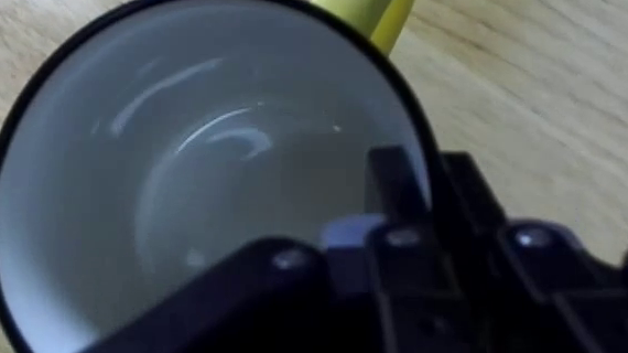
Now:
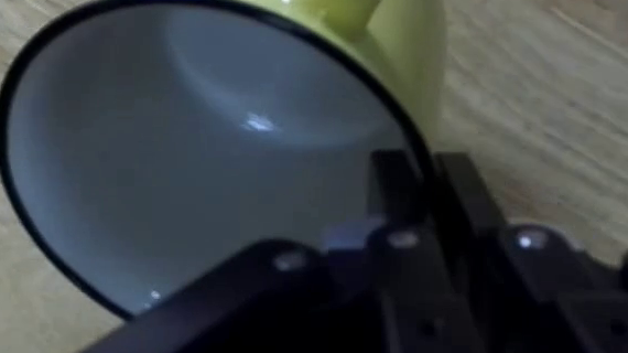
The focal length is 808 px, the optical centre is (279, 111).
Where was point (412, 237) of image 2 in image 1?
on the gripper
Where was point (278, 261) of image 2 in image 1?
on the gripper
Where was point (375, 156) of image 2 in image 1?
on the gripper
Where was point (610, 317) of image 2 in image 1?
on the gripper
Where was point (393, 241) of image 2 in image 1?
on the gripper
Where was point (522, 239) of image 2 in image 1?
on the gripper
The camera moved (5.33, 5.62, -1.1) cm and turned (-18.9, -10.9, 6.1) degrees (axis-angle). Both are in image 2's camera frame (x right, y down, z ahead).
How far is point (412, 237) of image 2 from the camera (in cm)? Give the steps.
Match in image 1: it moves with the camera, so can't triangulate
Depth ≈ 12.8 cm
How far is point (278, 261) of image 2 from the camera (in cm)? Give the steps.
Match in image 1: it moves with the camera, so can't triangulate
Depth ≈ 11.9 cm
